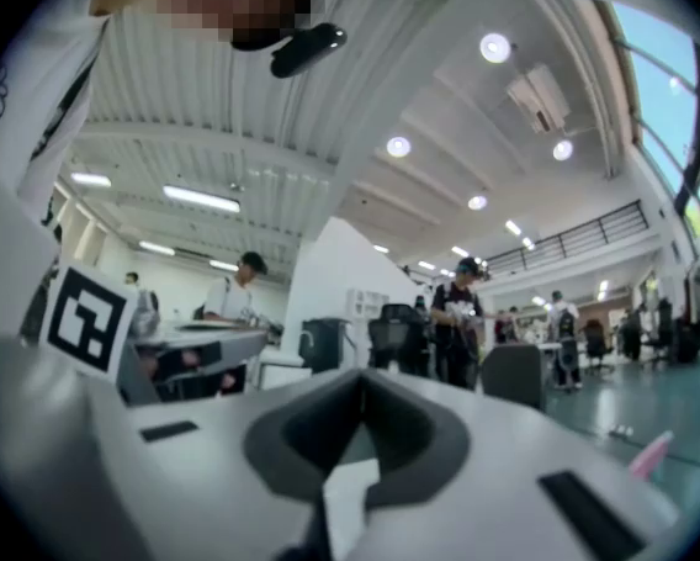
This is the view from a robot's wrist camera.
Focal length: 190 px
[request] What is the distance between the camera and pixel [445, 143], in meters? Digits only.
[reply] 4.252
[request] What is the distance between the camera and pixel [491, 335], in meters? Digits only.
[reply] 4.752
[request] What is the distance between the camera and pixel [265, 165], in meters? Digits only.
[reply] 1.948
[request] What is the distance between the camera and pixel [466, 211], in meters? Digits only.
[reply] 6.516
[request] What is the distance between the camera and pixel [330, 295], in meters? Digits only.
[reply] 3.991
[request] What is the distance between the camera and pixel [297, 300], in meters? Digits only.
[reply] 3.034
